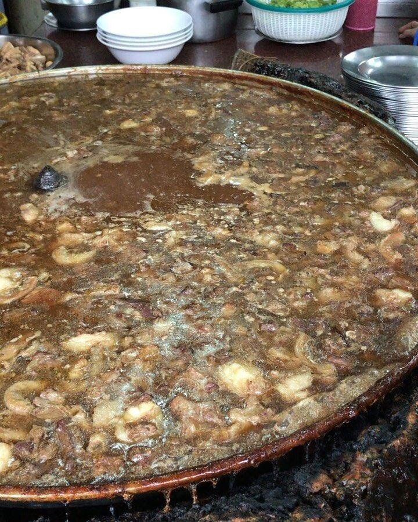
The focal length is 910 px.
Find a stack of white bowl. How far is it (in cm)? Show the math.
Location: (144, 34)
Edge pixels: (97, 34), (192, 33)
Apparent size = √((192 − 97)² + (34 − 33)²) = 95 px
Actual size ≈ 17.9 cm
Depth = focal length × actual size ÷ apparent size = 910 × 17.9 ÷ 95 = 171.5 cm
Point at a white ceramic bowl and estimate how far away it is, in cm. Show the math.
Location: (144, 21)
Edge pixels: (97, 24), (191, 20)
Apparent size = √((191 − 97)² + (24 − 20)²) = 94 px
Actual size ≈ 18.1 cm
Depth = focal length × actual size ÷ apparent size = 910 × 18.1 ÷ 94 = 175.2 cm
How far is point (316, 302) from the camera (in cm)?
111.1
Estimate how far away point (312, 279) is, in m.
1.131
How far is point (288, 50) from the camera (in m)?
1.862
